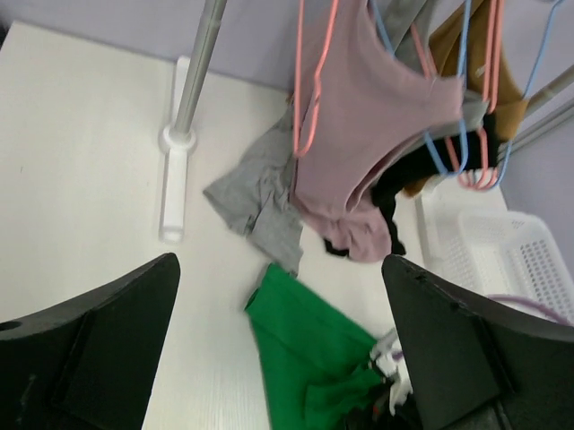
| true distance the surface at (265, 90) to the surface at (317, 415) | 0.612 metres |
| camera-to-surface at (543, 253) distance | 0.737 metres |
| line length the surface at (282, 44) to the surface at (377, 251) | 0.432 metres |
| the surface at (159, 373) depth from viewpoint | 0.456 metres |
